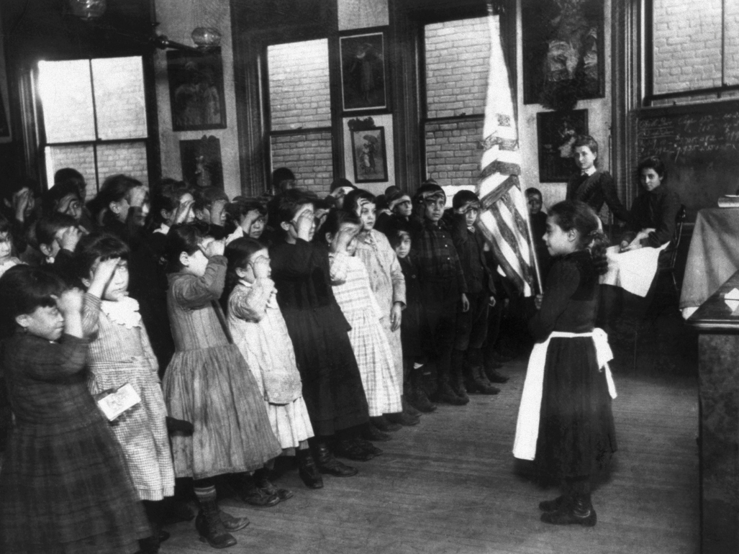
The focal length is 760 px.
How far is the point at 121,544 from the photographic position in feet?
7.77

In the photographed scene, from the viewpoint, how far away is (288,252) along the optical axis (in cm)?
351

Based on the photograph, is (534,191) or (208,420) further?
(534,191)

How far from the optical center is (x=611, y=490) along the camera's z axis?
3.26 m

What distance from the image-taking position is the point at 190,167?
765 centimetres

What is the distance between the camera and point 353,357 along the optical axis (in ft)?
12.1

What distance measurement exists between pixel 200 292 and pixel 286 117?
4828 mm

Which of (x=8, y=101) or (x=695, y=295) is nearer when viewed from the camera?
(x=695, y=295)

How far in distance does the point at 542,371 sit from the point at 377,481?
0.93 meters

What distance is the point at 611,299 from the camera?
17.7 feet

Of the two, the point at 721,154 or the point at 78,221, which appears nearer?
the point at 78,221

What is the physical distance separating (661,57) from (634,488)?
392 centimetres

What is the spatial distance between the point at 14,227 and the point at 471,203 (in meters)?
2.90

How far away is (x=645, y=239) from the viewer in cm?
533

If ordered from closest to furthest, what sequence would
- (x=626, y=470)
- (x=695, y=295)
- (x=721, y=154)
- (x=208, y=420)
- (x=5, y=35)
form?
(x=208, y=420) < (x=626, y=470) < (x=695, y=295) < (x=721, y=154) < (x=5, y=35)

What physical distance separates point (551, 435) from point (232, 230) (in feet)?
6.55

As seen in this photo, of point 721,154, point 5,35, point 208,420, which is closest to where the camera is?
point 208,420

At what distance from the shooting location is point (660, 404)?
4.54 m

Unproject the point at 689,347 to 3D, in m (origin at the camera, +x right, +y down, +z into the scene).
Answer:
(2.36, 0.52, 5.61)

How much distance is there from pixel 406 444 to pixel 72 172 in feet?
8.69

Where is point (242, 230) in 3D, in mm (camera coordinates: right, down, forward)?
(-676, -246, 4041)

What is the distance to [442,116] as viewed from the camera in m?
6.84

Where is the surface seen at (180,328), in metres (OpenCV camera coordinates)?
(-0.74, 0.20, 2.98)
